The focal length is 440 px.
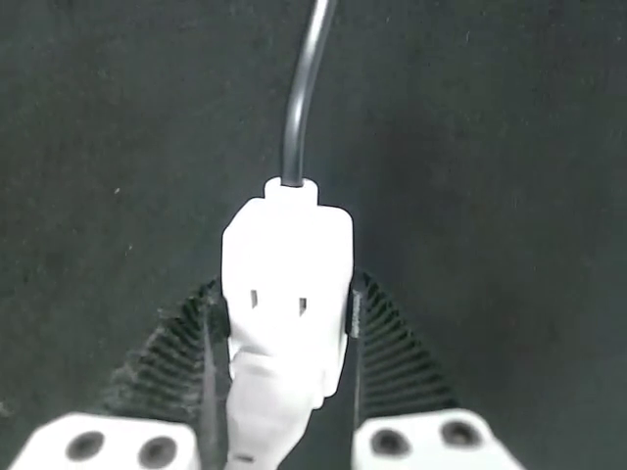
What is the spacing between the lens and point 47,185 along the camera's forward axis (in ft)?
0.504

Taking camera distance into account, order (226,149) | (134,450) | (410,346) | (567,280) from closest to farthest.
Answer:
1. (134,450)
2. (410,346)
3. (226,149)
4. (567,280)

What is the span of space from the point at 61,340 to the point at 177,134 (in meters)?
0.087

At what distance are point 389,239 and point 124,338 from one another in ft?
0.355

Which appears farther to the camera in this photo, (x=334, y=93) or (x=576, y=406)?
(x=576, y=406)

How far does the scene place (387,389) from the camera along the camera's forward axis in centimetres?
8.9

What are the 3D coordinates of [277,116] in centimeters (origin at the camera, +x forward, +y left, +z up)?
(16.2, 1.1, 4.1)

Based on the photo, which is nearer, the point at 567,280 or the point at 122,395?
the point at 122,395

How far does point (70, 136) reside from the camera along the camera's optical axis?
152mm

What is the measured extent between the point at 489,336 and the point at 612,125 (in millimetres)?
102

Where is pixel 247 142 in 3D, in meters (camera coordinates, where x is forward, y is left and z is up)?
(0.162, 0.022, 0.031)

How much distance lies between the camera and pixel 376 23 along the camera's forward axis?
162 mm

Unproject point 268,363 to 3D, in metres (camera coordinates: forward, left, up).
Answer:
(0.118, 0.010, -0.036)

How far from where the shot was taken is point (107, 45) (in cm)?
14.9

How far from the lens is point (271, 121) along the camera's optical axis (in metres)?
0.162

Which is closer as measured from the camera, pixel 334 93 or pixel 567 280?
pixel 334 93

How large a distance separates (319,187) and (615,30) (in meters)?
0.136

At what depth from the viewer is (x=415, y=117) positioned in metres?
0.171

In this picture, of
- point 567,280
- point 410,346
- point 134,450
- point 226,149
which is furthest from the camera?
point 567,280

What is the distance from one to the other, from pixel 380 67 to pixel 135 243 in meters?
0.111

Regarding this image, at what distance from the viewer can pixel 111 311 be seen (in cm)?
16.5

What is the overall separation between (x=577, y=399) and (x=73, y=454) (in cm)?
21.8

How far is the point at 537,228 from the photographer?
0.189 metres
